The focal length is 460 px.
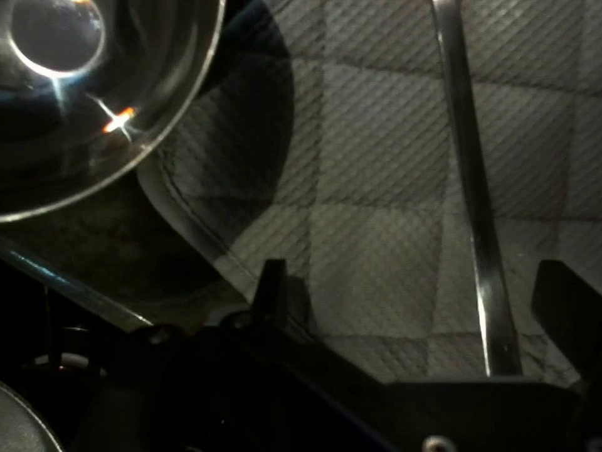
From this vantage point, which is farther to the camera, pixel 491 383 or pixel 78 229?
pixel 78 229

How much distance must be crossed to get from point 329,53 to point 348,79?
0.01 meters

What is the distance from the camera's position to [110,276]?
0.577 feet

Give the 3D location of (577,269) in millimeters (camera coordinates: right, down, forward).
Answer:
(117, 19, 189)

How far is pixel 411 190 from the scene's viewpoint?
0.17 m

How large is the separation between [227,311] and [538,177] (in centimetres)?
13.4

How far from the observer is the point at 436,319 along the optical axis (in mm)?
185

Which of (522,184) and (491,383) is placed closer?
(491,383)

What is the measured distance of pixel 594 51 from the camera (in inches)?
6.88

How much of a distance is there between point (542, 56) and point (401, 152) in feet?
0.22

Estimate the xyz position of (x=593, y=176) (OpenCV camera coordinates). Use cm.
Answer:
(11.9, -2.0, 18.1)

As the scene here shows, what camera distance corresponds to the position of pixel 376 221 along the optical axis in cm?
17.5

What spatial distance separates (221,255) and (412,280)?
0.07 metres

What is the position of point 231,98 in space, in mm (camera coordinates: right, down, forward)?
(-24, -45, 163)

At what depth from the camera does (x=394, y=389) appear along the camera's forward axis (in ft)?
0.26

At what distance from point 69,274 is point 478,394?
0.486 ft

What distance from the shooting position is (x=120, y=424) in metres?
0.08

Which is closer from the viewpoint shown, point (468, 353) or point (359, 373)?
point (359, 373)

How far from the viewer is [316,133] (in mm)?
168

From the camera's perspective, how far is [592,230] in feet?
0.61

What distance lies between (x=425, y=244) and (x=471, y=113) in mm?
53
